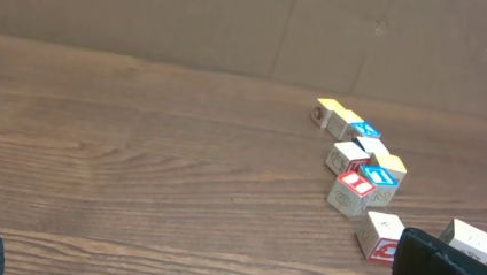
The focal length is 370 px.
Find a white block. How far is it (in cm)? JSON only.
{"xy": [379, 230], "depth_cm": 31.7}
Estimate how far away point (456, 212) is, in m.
0.41
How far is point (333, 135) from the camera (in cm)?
50.4
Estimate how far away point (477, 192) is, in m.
0.45
